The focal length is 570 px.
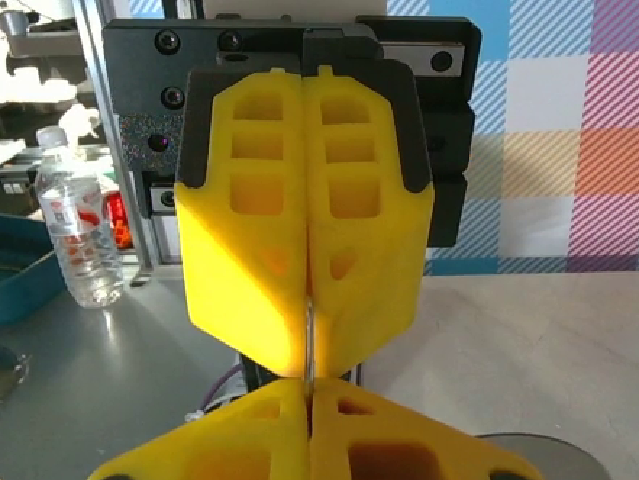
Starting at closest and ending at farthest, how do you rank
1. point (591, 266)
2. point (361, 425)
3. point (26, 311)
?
point (361, 425) → point (26, 311) → point (591, 266)

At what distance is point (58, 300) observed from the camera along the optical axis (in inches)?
28.93

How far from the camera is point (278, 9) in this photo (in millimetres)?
159

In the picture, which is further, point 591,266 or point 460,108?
point 591,266

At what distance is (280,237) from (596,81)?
2.153 feet

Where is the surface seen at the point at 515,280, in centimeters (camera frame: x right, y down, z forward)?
(23.5, 4.8, 69.6)

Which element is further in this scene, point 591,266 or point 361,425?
point 591,266

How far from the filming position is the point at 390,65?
0.127 m

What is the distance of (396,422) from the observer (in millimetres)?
77

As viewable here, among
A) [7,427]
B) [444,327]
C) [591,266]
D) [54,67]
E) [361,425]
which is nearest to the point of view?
[361,425]

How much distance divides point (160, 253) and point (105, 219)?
11.2 centimetres

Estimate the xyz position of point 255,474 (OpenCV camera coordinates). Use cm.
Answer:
(-0.8, 3.0, 7.5)

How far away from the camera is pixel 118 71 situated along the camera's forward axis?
0.144m

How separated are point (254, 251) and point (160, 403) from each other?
0.511 meters

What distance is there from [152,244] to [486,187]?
0.447m

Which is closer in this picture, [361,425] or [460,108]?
[361,425]

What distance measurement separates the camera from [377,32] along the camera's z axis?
156 mm

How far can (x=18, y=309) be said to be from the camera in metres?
0.690

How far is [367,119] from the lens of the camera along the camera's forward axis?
0.120 meters

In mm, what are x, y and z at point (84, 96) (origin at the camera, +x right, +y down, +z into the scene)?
(-491, -300, 1155)

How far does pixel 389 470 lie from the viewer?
7.5cm

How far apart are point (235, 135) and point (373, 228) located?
3.5 centimetres

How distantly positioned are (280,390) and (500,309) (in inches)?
23.76
